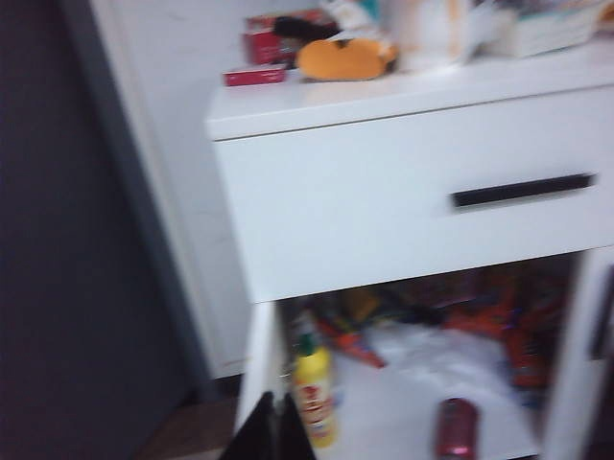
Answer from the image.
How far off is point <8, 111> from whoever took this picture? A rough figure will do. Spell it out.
eight hundred eleven millimetres
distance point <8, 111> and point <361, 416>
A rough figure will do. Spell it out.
eight hundred sixty-seven millimetres
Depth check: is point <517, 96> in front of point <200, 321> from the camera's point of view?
yes
